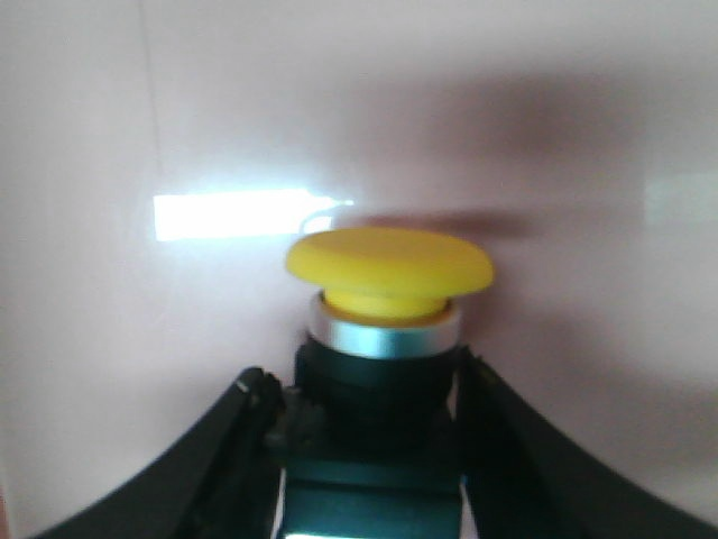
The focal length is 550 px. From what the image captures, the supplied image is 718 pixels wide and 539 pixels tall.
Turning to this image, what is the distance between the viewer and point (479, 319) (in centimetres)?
14.2

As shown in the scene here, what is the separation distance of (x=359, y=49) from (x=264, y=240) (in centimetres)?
5.2

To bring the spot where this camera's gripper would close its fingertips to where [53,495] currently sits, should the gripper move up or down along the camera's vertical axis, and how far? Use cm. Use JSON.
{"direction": "down", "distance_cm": 3.5}

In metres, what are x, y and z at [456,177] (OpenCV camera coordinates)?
(0.025, -0.019, 0.137)

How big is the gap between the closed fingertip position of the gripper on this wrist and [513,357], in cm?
4.7

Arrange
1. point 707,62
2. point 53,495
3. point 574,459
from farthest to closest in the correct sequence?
1. point 53,495
2. point 707,62
3. point 574,459

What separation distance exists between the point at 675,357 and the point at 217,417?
11.5 centimetres

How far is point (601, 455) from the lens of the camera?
0.146 meters

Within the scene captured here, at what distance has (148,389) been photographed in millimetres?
150

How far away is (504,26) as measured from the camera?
0.131 metres

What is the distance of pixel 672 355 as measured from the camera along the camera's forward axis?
141mm

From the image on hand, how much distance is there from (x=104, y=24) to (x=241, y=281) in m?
0.071

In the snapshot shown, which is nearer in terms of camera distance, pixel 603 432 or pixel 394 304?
pixel 394 304

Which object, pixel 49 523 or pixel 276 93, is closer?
pixel 276 93

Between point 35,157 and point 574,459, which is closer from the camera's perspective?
point 574,459

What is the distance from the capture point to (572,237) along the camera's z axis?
0.452ft

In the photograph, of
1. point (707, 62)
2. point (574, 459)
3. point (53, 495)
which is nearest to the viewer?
point (574, 459)

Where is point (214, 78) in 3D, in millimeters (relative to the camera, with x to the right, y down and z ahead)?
(-34, -44, 136)

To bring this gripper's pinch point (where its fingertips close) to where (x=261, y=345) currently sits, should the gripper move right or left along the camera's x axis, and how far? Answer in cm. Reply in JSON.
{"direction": "left", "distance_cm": 2.8}

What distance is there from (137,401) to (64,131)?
0.239ft

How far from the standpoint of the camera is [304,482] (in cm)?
9.9

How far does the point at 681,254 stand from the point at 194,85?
0.127m

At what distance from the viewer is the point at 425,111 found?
0.442ft

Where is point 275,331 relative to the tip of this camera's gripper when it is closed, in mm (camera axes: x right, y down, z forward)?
(-24, -12, 29)

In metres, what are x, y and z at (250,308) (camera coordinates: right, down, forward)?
(-0.027, 0.014, 0.145)

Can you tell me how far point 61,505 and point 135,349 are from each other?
0.052 meters

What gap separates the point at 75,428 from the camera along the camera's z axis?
0.502ft
